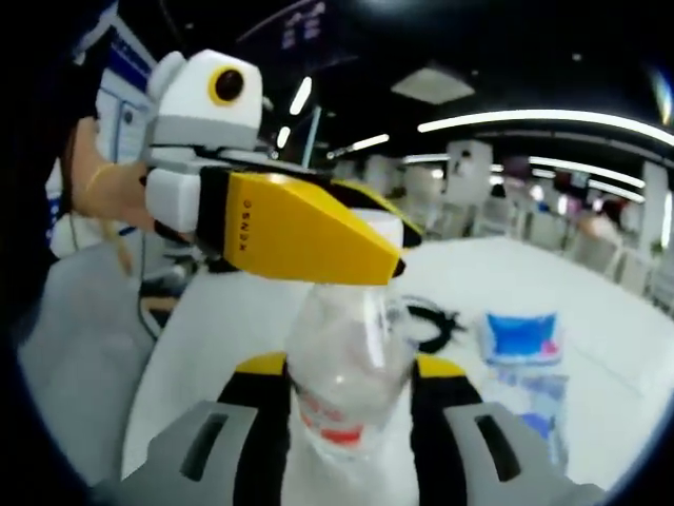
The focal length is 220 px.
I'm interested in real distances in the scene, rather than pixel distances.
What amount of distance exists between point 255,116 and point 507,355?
34.7 cm

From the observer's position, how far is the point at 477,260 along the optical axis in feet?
1.798

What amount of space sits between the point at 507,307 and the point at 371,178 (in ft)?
16.977

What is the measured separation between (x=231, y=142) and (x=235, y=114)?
0.76 inches

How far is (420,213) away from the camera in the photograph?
2.959 metres

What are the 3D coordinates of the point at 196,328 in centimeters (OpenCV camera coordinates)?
(-21.9, 10.3, 25.9)

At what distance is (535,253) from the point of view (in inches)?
24.91

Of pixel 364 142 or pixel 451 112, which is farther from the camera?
pixel 364 142

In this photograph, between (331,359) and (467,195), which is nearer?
(331,359)

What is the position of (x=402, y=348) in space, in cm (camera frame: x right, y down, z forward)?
(2.2, 3.6, 8.2)

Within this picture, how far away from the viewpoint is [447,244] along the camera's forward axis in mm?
713

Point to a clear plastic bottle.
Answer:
[342, 369]

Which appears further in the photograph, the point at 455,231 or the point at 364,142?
the point at 364,142

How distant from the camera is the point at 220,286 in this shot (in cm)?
38.9

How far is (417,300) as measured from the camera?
36.1cm

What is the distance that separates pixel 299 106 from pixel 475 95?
123.37 inches

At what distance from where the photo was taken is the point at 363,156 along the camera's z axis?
16.237ft

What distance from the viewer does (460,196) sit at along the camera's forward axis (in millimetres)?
2971
